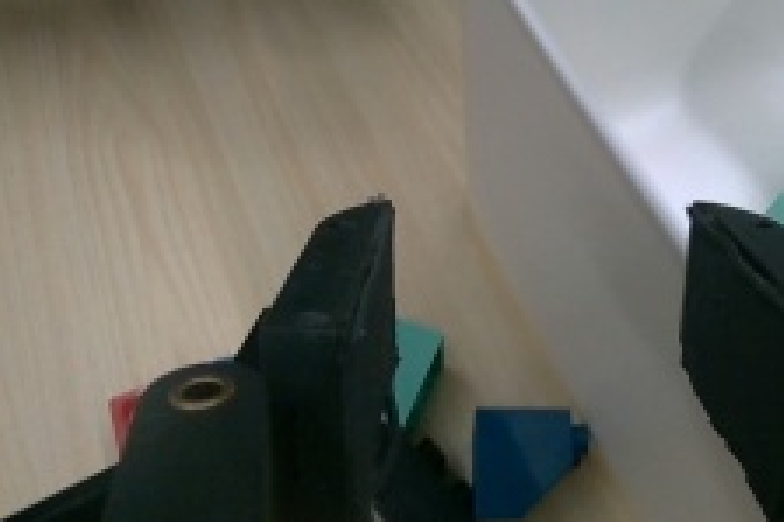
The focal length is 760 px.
If objects were handed over in order from the top of the image to the bottom, which of the dark blue brick near (523, 457) or the teal brick near (421, 366) would be handed over first? The teal brick.
Is the pixel column number of the dark blue brick near (523, 457) lower than that of the image's centre column? No.
Looking from the bottom of the picture upward, is the dark blue brick near (523, 457) seen earlier than the teal brick near (421, 366)? Yes.
